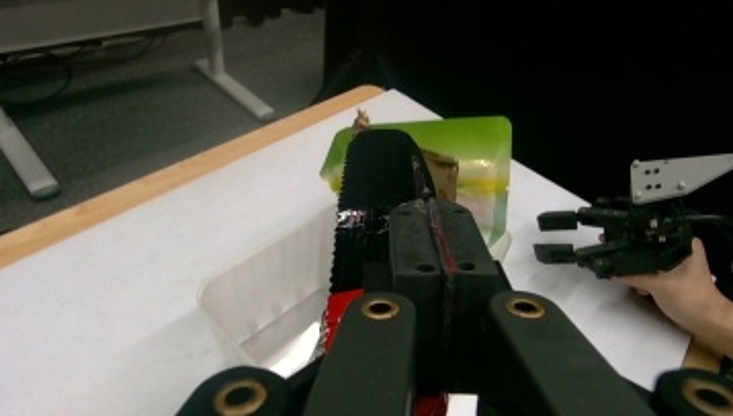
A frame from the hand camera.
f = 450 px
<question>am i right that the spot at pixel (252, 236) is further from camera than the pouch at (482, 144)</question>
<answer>yes</answer>
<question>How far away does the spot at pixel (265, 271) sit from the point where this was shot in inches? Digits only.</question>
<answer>13.9</answer>
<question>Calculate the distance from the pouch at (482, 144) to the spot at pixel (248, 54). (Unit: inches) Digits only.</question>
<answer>77.2</answer>
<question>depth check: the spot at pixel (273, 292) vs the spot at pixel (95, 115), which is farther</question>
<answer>spot at pixel (95, 115)</answer>
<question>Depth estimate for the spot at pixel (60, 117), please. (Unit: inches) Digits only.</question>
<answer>61.7</answer>
